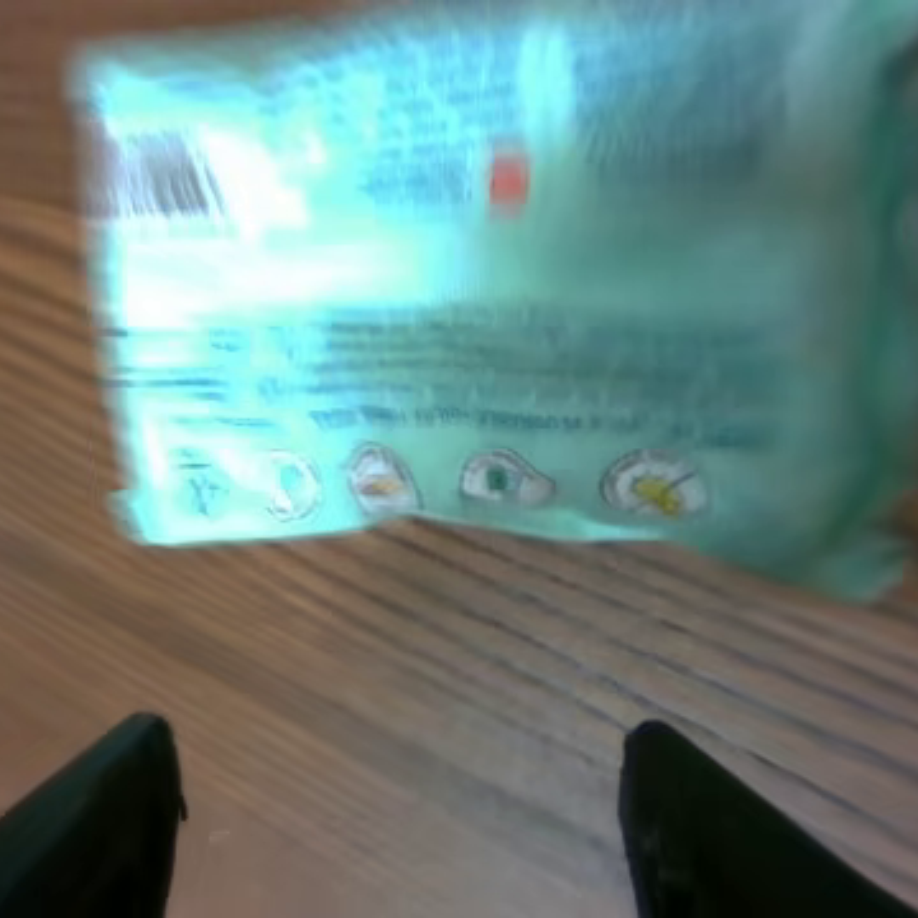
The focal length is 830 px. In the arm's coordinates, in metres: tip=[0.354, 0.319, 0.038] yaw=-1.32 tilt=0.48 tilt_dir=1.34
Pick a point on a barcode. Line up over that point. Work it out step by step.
Barcode: at (154, 177)
Where the gripper would land: (521, 618)
Gap right in the picture ≈ -0.052 m
Gap up in the picture ≈ 0.068 m
Picture right, in the arm's axes = (cos(yaw), sin(yaw)) = (cos(-1.32), sin(-1.32)) = (0.248, -0.969)
Picture up, in the arm's axes = (-sin(yaw), cos(yaw)) = (0.969, 0.248)
Move = gap right × picture right + gap up × picture up = -0.052 × (0.248, -0.969) + 0.068 × (0.969, 0.248) = (0.053, 0.067) m
Target = tip + move = (0.354, 0.319) + (0.053, 0.067) = (0.407, 0.386) m
Length of the move = √(0.053² + 0.067²) = 0.085 m
Lined up to begin with (within 0.02 m)? 0.085 ≥ 0.02, so no
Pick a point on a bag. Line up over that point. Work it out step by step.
Bag: at (518, 243)
Where the gripper would land: (521, 618)
Gap right in the picture ≈ 0.003 m
Gap up in the picture ≈ 0.058 m
Picture right, in the arm's axes = (cos(yaw), sin(yaw)) = (cos(-1.32), sin(-1.32)) = (0.248, -0.969)
Picture up, in the arm's axes = (-sin(yaw), cos(yaw)) = (0.969, 0.248)
Move = gap right × picture right + gap up × picture up = 0.003 × (0.248, -0.969) + 0.058 × (0.969, 0.248) = (0.057, 0.011) m
Target = tip + move = (0.354, 0.319) + (0.057, 0.011) = (0.411, 0.330) m
Length of the move = √(0.057² + 0.011²) = 0.058 m
Lined up to begin with (within 0.02 m)? 0.058 ≥ 0.02, so no
